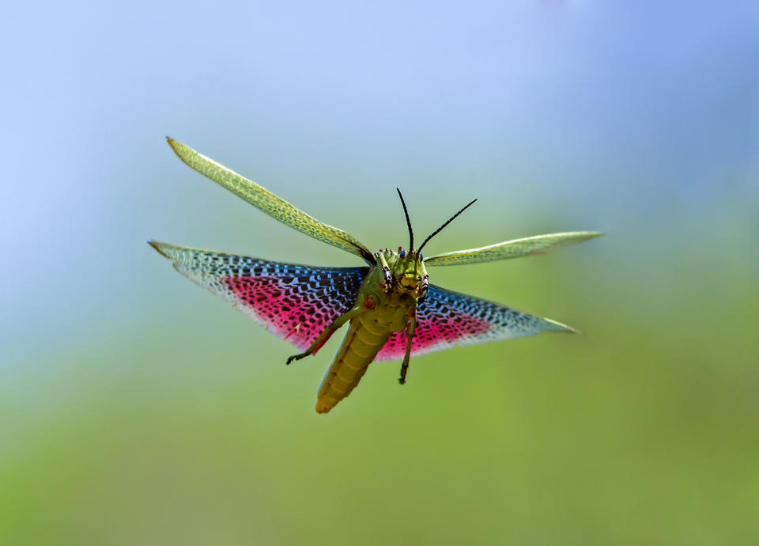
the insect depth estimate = 133 mm
